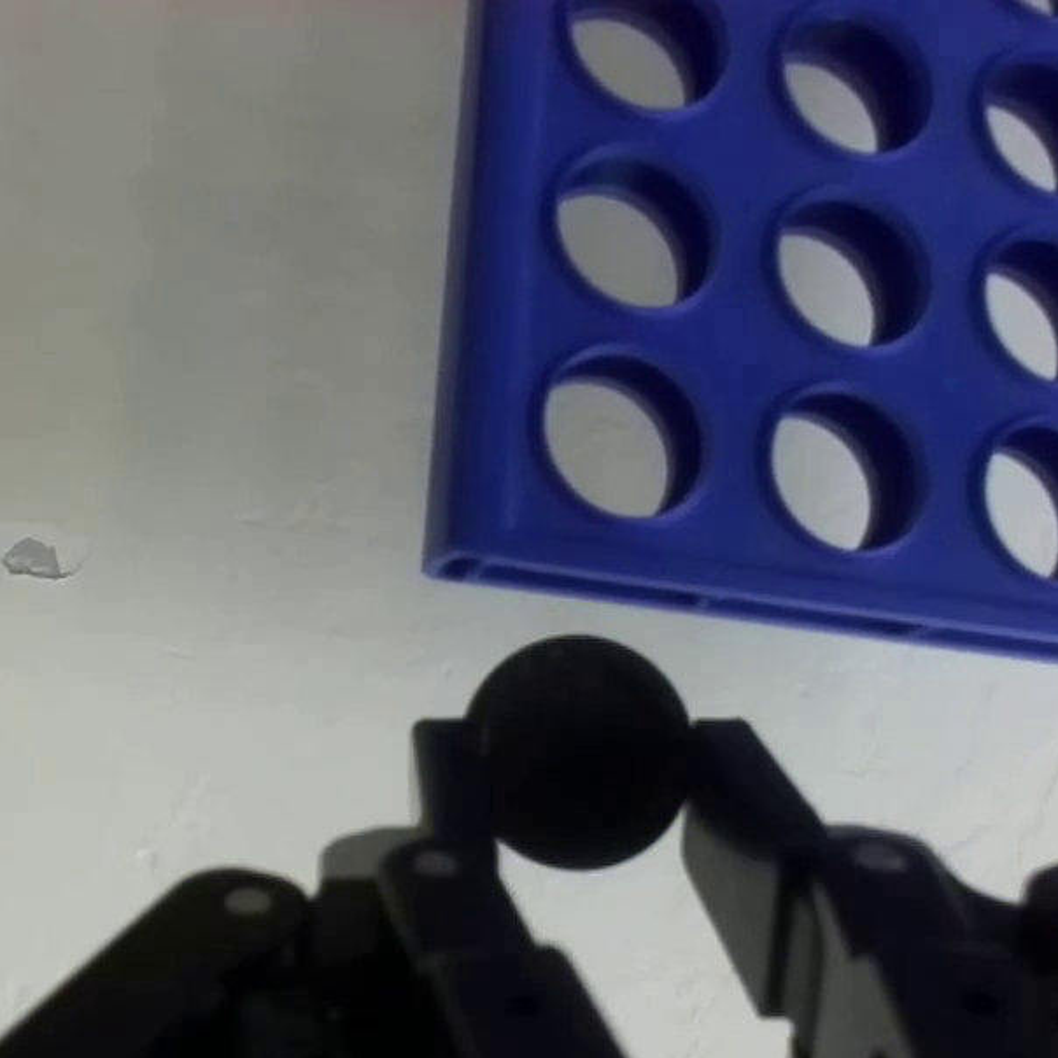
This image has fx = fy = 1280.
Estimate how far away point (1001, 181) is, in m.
0.19
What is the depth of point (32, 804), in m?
0.27
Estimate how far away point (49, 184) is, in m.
0.29
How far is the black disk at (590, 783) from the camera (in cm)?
16.9
